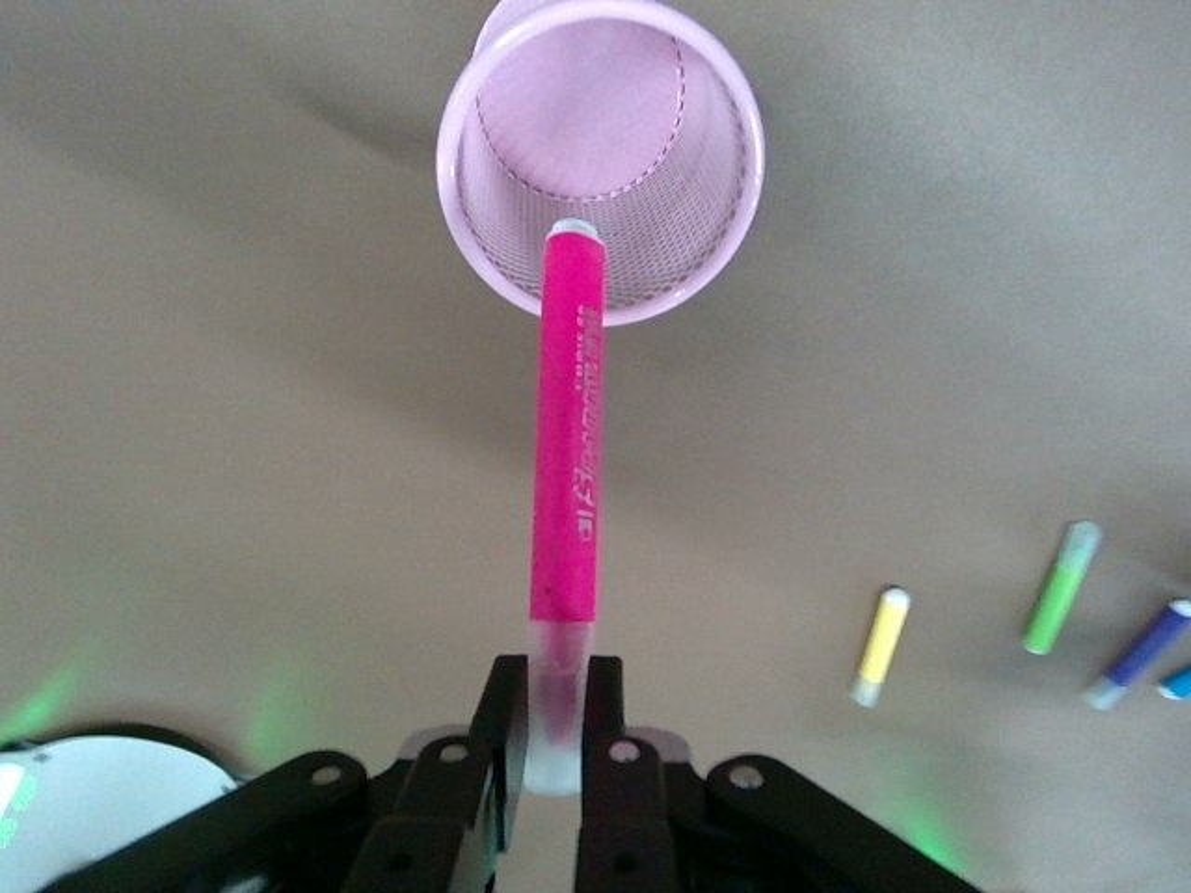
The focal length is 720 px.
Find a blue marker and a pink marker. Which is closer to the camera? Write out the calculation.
Blue marker: pixel (1119, 670), depth ≈ 56.9 cm
Pink marker: pixel (568, 363), depth ≈ 16.3 cm
Compare the depths: 16.3 < 56.9
Closer: pink marker
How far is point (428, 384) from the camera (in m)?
0.35
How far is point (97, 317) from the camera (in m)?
0.31
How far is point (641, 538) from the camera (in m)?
0.43
